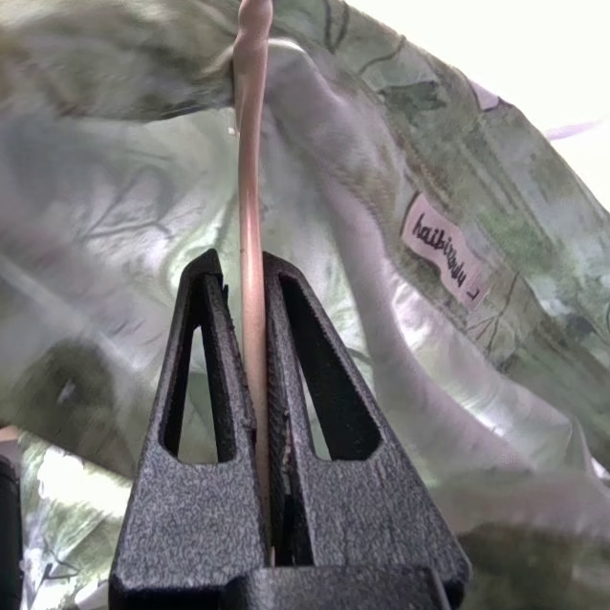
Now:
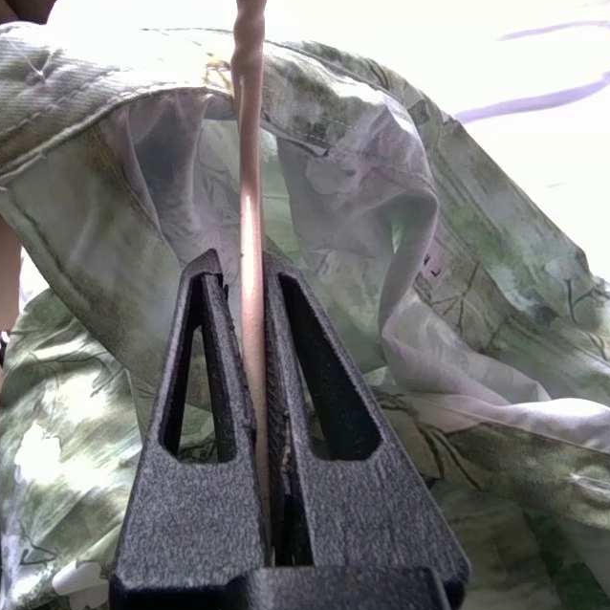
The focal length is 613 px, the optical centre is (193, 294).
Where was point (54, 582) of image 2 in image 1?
[78, 598]
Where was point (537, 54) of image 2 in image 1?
[547, 90]
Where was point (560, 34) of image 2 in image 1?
[569, 70]
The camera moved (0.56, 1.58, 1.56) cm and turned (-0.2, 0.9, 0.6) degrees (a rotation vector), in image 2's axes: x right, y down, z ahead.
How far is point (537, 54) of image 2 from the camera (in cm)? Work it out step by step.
In image 1: (547, 90)
Lens distortion: small
Without the rotation = (547, 90) rotated by (0.2, -0.9, -0.6) degrees = (533, 86)
Disparity in y = 86 - 54 = 32 px
Pixels from centre = 86 - 294 = -208 px
Depth = (focal length × move down - pixels from centre × move ahead) / disparity = (613 × 1.58 - (-208) × 1.56) / 32 = (968.54 - (-324.48)) / 32 = 1293.02 / 32 = 40.4 cm
